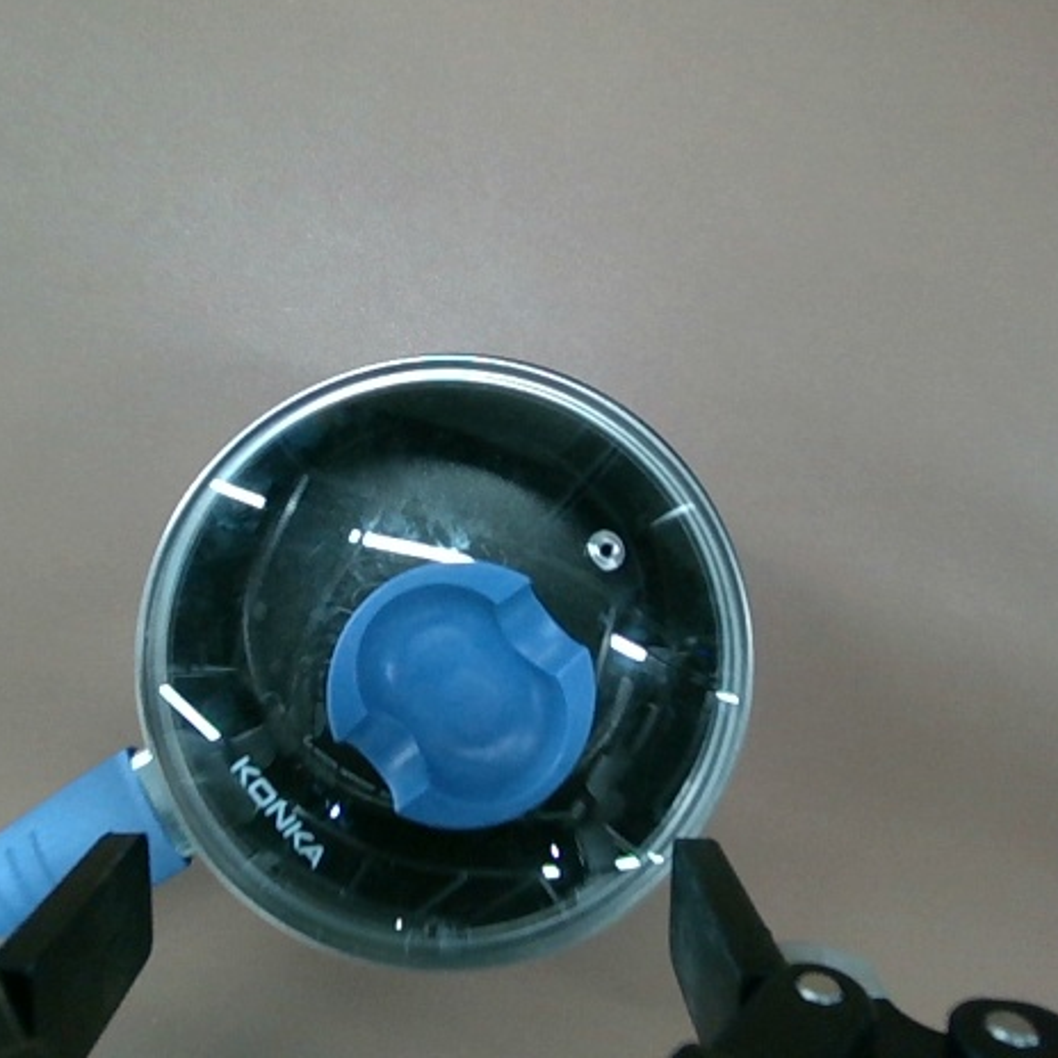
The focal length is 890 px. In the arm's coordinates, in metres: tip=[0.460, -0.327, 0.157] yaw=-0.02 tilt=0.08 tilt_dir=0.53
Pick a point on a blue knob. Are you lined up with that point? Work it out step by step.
Blue knob: pixel (459, 694)
Going straight down, the gripper lands at: (413, 792)
Offset right in the picture: about 0.011 m
Offset up in the picture: about 0.021 m
Picture right, in the arm's axes = (cos(yaw), sin(yaw)) = (cos(-0.02), sin(-0.02)) = (1.000, -0.020)
Picture up, in the arm's axes = (-sin(yaw), cos(yaw)) = (0.020, 1.000)
Move = offset right * picture right + offset up * picture up = 0.011 * (1.000, -0.020) + 0.021 * (0.020, 1.000) = (0.011, 0.021) m
New position = tip + move = (0.460, -0.327) + (0.011, 0.021) = (0.471, -0.306) m
Length of the move = sqrt(0.011^2 + 0.021^2) = 0.024 m
Lined up (within 0.02 m)? 0.024 >= 0.02, so no
